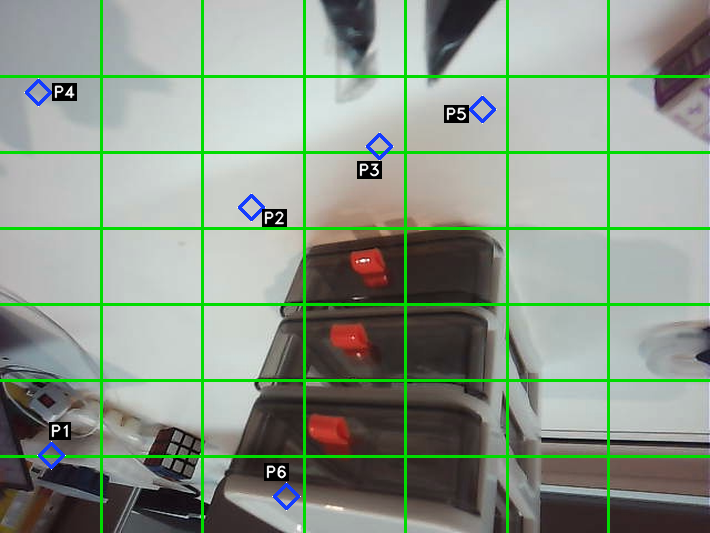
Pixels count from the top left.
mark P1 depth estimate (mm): 748
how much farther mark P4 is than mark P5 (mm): 58
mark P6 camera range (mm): 238
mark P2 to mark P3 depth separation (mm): 63
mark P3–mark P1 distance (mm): 751
